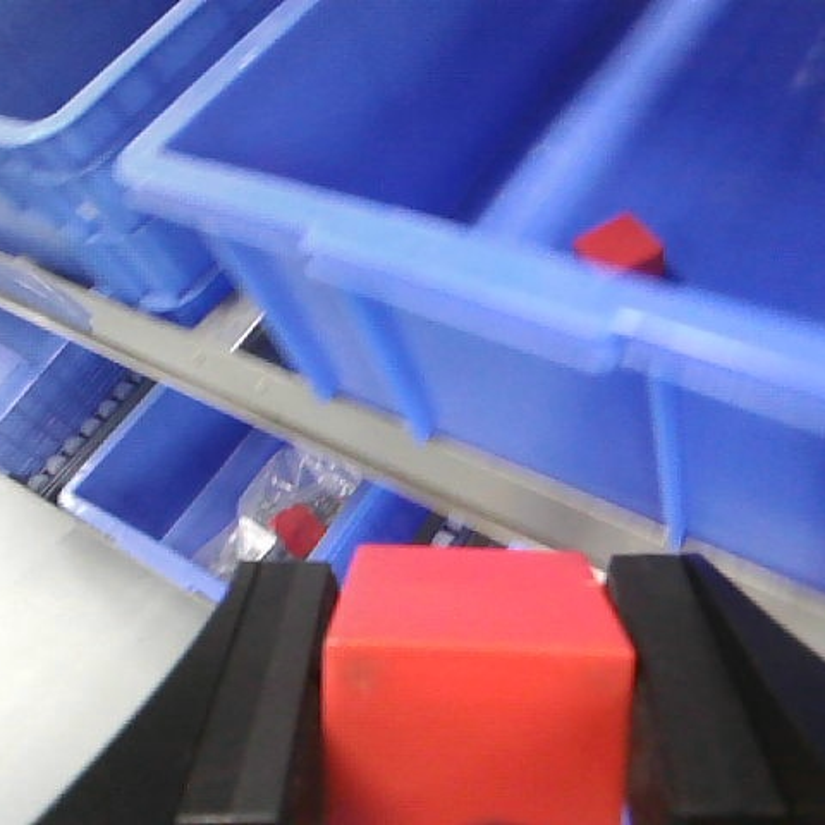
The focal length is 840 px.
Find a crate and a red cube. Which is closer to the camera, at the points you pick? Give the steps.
Crate: at (392, 167), depth ≈ 52.4 cm
Red cube: at (480, 666), depth ≈ 9.4 cm
Comparison: 9.4 < 52.4
Closer to the camera: red cube
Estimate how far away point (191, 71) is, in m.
0.50
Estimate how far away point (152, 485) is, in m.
1.00
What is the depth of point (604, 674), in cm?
9.3
